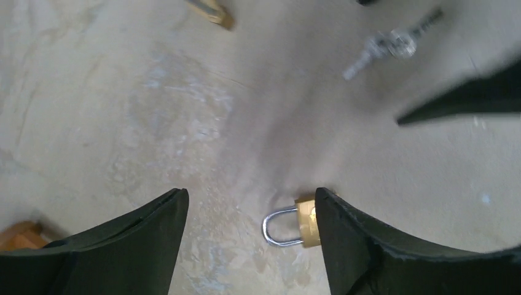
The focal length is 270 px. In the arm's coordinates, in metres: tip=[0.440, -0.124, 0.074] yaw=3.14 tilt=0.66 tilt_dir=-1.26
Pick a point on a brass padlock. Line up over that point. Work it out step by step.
Brass padlock: at (303, 207)
Where the gripper would land: (271, 168)
Gap right in the picture: about 0.025 m
Gap up in the picture: about -0.027 m
Picture right, in the arm's axes = (cos(yaw), sin(yaw)) = (cos(3.14), sin(3.14)) = (-1.000, 0.002)
Picture up, in the arm's axes = (-sin(yaw), cos(yaw)) = (-0.002, -1.000)
Move = gap right * picture right + gap up * picture up = 0.025 * (-1.000, 0.002) + (-0.027) * (-0.002, -1.000) = (-0.025, 0.027) m
New position = tip + move = (0.440, -0.124) + (-0.025, 0.027) = (0.415, -0.097) m
Distance to move = sqrt((-0.025)^2 + 0.027^2) = 0.037 m
Lined up to begin with (within 0.02 m)? 0.037 >= 0.02, so no
